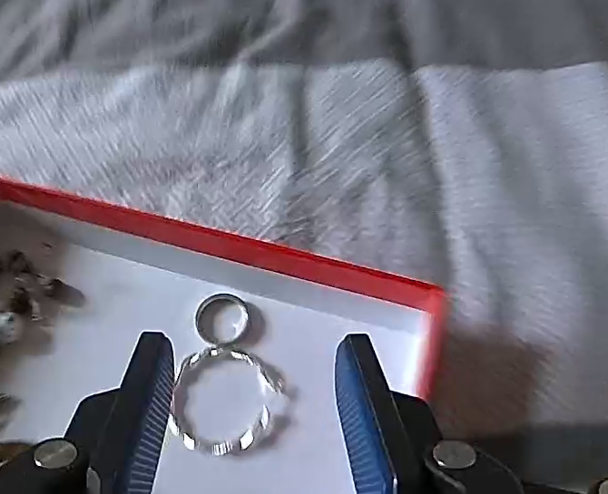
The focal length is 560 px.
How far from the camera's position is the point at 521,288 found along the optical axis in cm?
20.3

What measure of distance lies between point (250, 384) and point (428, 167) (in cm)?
11.8

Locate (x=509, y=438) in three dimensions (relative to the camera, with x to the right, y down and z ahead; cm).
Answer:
(6.9, 6.5, 17.2)

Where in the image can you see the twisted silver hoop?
(231, 400)

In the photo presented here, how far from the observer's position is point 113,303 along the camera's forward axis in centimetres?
20.8

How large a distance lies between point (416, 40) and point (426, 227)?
4.70 inches

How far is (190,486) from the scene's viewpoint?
174 millimetres

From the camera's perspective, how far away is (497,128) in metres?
0.246

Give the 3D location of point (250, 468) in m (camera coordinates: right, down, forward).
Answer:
(-0.017, 0.074, 0.177)

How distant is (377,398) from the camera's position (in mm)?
98

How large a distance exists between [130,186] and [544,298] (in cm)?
17.6

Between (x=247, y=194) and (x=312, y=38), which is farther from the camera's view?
(x=312, y=38)

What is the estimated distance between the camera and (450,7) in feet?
0.975

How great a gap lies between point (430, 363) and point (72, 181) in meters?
0.174

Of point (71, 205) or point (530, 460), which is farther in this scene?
point (71, 205)

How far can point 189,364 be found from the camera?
19.5cm

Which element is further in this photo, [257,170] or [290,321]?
[257,170]

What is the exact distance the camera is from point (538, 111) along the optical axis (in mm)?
250
